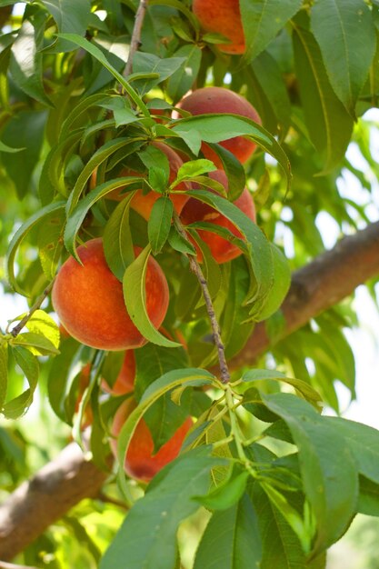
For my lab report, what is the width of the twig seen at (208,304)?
approx. 0.3 centimetres
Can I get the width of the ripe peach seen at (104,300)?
approx. 6.8 centimetres
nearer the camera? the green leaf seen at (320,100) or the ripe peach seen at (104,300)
the ripe peach
